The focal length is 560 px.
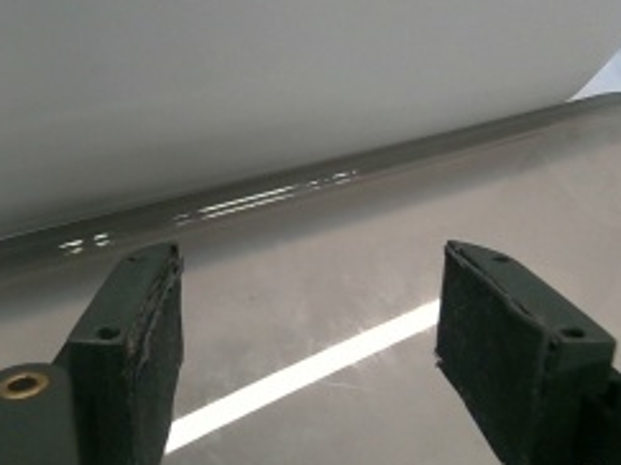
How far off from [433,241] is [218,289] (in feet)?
0.234

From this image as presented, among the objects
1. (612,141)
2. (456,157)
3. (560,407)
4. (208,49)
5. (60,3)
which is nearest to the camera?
(560,407)

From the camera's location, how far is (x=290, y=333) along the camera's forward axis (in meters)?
0.145

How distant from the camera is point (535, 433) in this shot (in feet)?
0.224

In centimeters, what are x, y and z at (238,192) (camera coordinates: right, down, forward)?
(-2.2, -1.2, 16.7)

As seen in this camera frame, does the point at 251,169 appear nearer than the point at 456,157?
Yes

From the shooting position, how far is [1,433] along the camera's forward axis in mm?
54

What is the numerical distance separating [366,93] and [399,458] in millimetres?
97

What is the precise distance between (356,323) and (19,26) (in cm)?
10.6

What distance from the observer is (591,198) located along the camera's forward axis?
21.2 cm

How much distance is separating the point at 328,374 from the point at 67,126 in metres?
0.086

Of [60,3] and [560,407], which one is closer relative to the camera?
[560,407]

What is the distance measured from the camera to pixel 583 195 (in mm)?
212

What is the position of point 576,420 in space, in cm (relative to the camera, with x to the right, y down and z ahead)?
(3.1, 2.2, 6.7)

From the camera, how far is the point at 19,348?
0.123 meters

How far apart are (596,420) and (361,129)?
12.5 centimetres

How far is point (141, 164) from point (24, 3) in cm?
5.4

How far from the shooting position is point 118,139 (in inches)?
4.99

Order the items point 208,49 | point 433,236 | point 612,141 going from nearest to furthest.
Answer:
point 208,49 < point 433,236 < point 612,141

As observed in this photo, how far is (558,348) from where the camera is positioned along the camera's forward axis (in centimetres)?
6.4

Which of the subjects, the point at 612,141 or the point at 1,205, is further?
the point at 612,141

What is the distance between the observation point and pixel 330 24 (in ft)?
0.425

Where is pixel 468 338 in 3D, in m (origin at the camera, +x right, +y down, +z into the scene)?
(0.023, 0.016, 0.083)
